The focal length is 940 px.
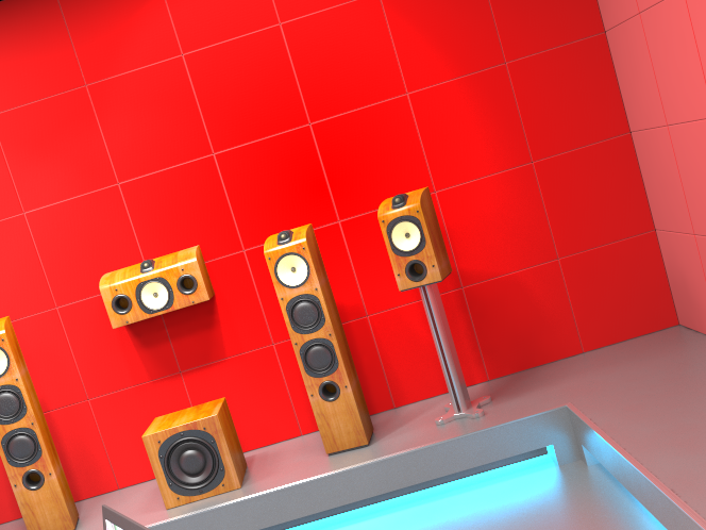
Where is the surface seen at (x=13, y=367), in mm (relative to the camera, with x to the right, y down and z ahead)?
(-1545, 465, 4209)

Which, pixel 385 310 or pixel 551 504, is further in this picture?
pixel 385 310

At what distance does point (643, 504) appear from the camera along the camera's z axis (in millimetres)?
3183

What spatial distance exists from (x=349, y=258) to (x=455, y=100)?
3.05 feet

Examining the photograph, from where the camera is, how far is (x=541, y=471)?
13.3 feet

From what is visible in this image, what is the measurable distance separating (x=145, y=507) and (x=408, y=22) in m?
2.65

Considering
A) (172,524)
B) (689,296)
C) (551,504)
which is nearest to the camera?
(551,504)

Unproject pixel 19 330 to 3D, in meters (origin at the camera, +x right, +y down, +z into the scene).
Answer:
(-1.70, 0.33, 4.73)

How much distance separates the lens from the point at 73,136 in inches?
184

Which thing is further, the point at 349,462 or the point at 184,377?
the point at 184,377

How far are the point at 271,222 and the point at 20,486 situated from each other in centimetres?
174

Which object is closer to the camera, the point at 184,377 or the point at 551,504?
the point at 551,504

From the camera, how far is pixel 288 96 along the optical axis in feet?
15.4

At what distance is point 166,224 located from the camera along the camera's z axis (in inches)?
186

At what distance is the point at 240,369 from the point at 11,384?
112cm

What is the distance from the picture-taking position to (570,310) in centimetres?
481

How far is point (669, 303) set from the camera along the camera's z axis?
4.83 metres

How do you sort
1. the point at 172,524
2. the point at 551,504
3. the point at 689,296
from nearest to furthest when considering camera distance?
the point at 551,504
the point at 172,524
the point at 689,296

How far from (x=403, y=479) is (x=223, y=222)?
1.58 m

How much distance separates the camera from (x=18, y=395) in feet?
13.8

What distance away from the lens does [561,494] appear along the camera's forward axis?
3.75 metres

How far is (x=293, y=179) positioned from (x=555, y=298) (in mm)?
1446

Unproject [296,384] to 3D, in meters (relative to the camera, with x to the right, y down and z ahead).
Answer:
(-0.29, 0.61, 4.80)
